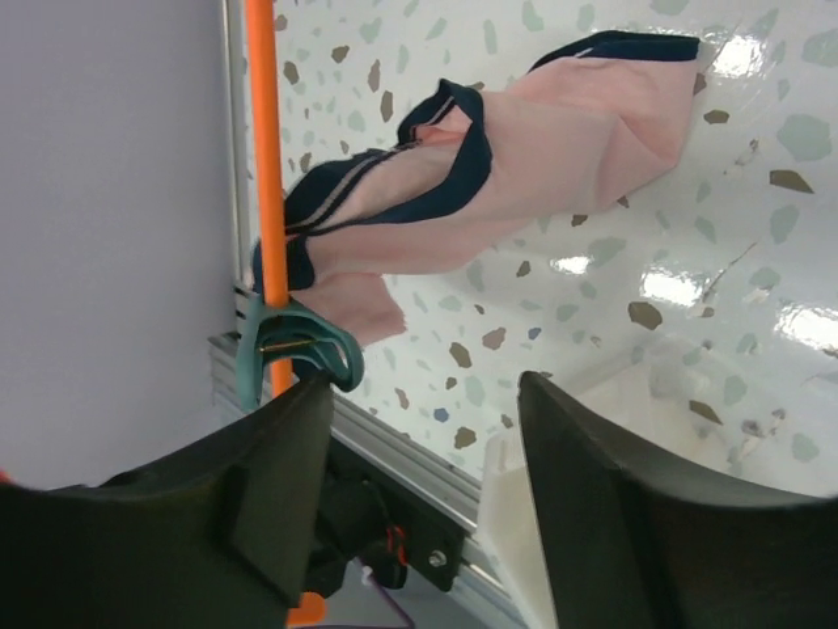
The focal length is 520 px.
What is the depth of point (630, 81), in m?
0.25
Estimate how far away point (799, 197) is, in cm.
22.1
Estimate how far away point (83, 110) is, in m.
0.45
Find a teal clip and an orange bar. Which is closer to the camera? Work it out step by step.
Teal clip: pixel (295, 333), depth ≈ 15.8 cm
Orange bar: pixel (269, 169), depth ≈ 13.6 cm
Comparison: 13.6 < 15.8
Closer: orange bar
